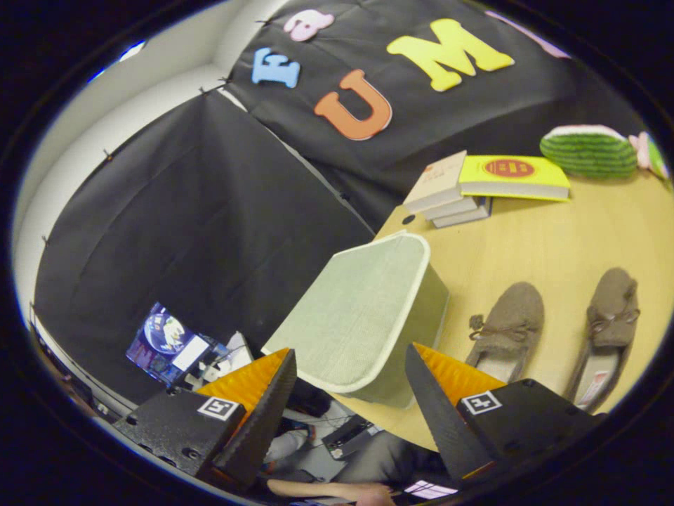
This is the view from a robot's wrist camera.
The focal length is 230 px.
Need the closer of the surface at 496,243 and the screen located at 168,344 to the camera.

The surface at 496,243, it seems.

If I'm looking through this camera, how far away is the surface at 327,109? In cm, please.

Approximately 81.9 centimeters.

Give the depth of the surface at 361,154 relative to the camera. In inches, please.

It's 36.8 inches away.

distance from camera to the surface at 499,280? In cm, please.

Depth: 33.4 centimeters.

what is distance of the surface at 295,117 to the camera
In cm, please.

Estimated at 94.3 centimeters.

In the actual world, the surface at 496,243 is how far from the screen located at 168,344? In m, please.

About 1.187 meters apart.

